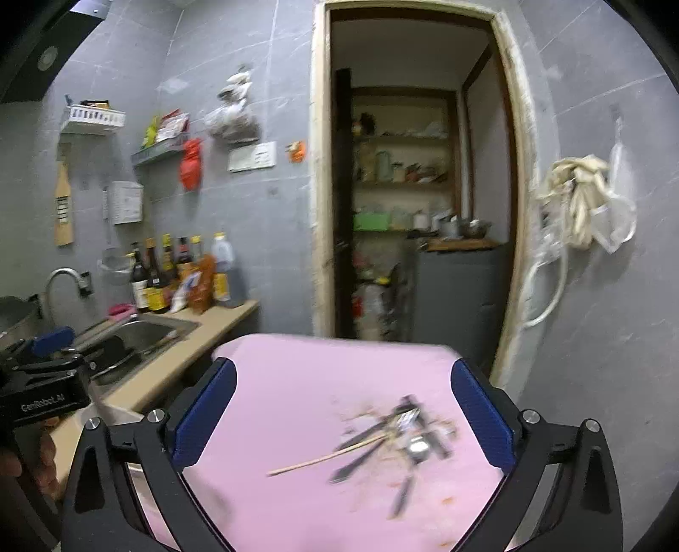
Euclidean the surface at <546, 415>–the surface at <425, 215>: 64.4 inches.
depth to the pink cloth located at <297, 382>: 18.6 inches.
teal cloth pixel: Not in this picture.
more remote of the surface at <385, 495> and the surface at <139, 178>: The surface at <139, 178>.
